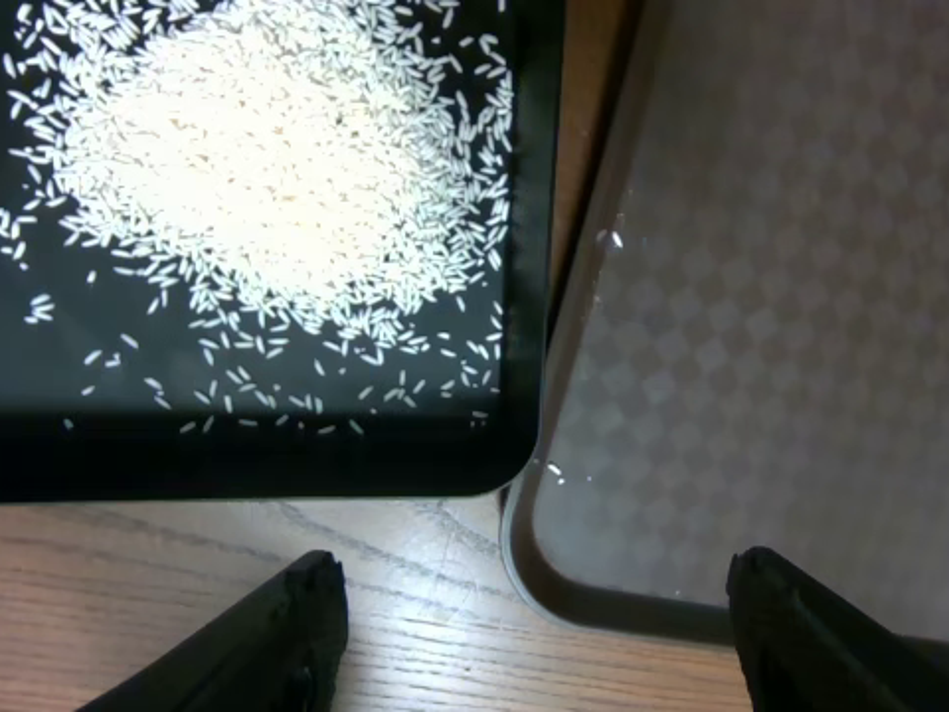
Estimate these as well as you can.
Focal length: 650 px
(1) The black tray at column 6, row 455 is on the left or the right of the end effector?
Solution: Left
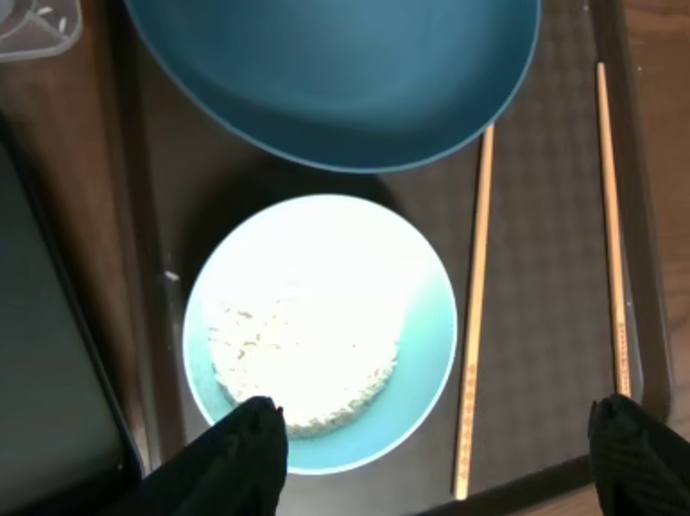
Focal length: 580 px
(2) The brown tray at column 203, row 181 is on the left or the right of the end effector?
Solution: Left
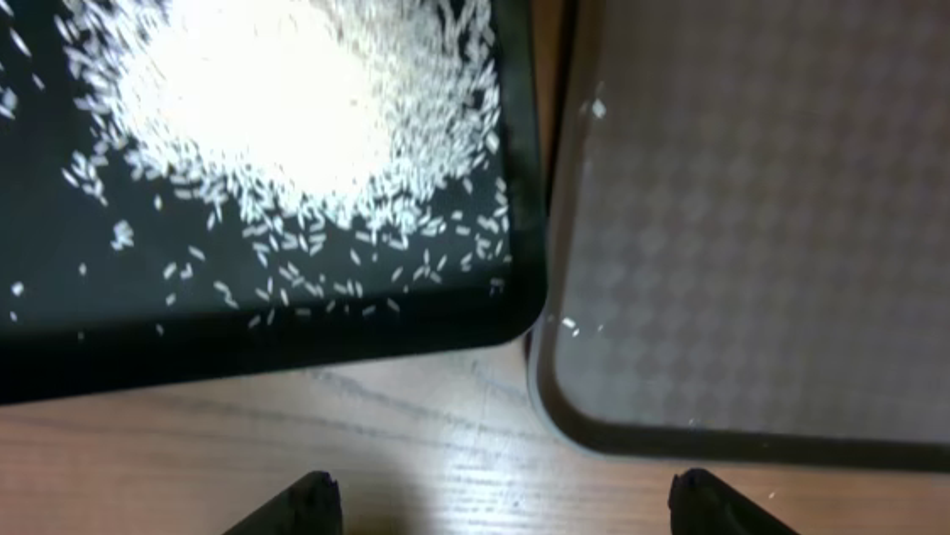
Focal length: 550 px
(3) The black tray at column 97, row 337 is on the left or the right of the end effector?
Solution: Left
